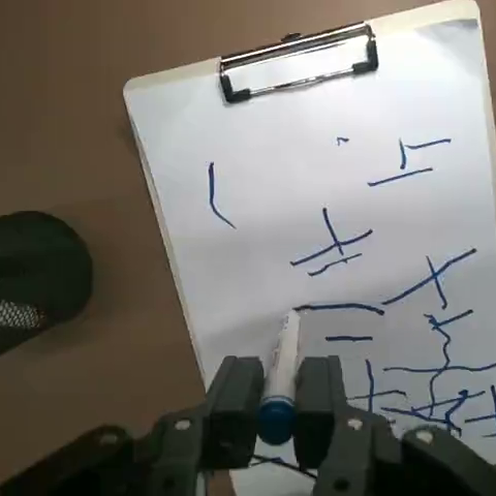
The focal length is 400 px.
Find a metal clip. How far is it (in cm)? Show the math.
Location: (298, 61)
Opposite edges: (219, 79), (376, 43)
Span in the image = sqrt((376 - 219)**2 + (79 - 43)**2) = 161 px
Real span ~ 9.6 cm
Depth = focal length * real span / span in the image = 400 * 9.6 / 161 = 23.9 cm
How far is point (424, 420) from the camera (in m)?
0.28
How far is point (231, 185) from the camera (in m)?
0.26
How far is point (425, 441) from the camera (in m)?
0.10
